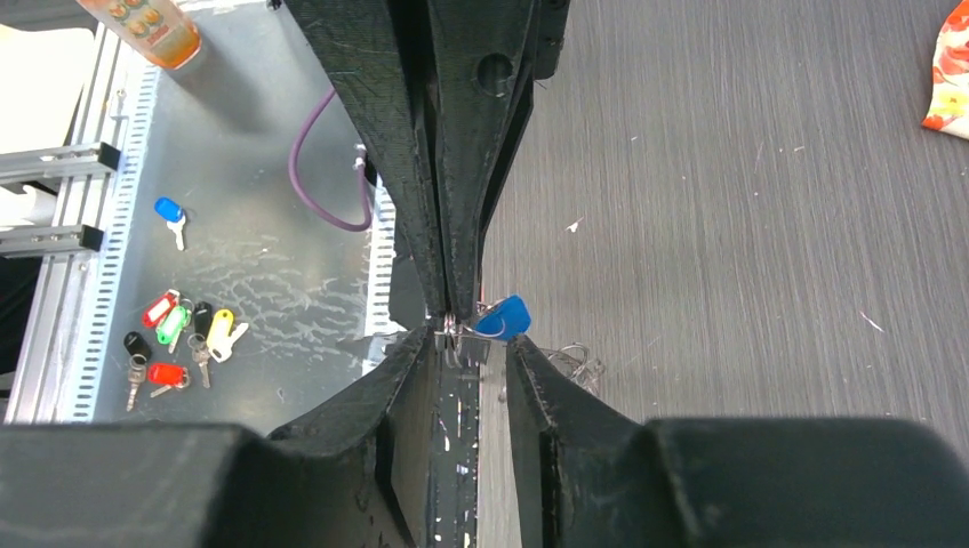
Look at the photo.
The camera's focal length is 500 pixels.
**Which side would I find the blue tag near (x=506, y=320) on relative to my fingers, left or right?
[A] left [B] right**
B

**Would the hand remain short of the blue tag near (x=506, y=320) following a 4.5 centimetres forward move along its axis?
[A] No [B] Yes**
A

